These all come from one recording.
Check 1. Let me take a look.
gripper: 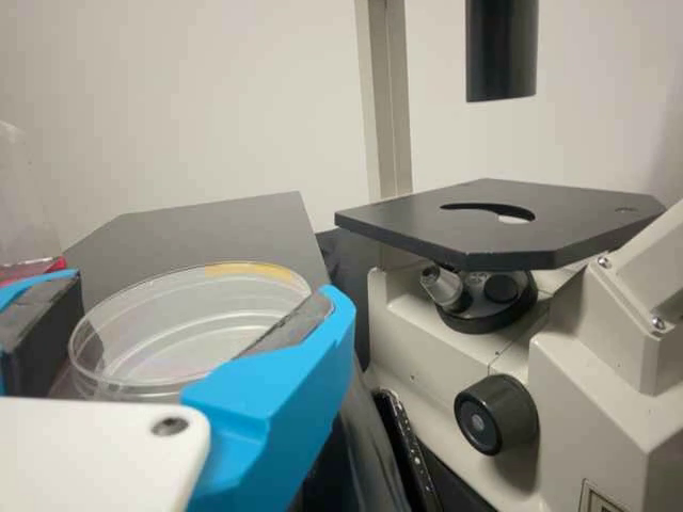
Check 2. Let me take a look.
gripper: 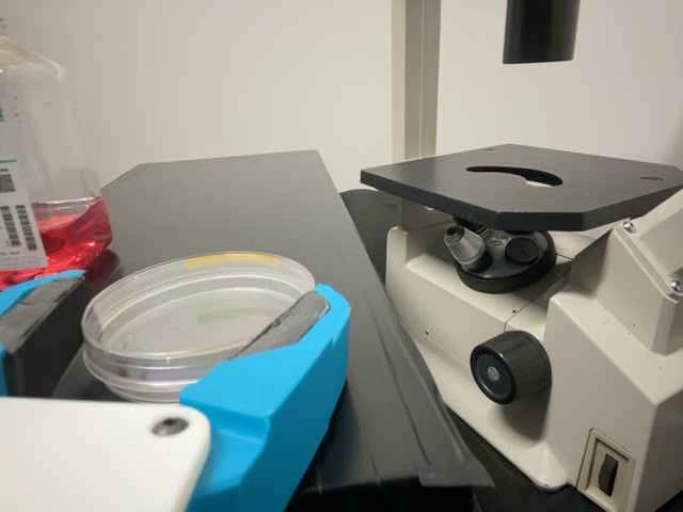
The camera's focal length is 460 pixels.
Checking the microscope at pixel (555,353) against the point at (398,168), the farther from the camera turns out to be the point at (398,168).
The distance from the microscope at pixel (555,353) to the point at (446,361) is 10.8 cm.
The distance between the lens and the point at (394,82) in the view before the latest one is 40.7 cm.
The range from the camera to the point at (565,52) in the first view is 57.3 cm.
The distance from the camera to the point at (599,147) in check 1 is 54.9 cm.
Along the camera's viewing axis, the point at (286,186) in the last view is 45.1 cm out.
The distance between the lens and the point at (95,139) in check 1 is 92.9 cm.
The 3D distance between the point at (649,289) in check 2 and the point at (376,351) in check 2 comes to 16.8 cm.
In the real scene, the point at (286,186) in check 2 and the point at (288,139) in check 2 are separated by 56.9 cm, point to point.
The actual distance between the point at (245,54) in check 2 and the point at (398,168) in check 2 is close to 67.1 cm.
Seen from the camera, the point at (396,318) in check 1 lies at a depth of 38.7 cm.
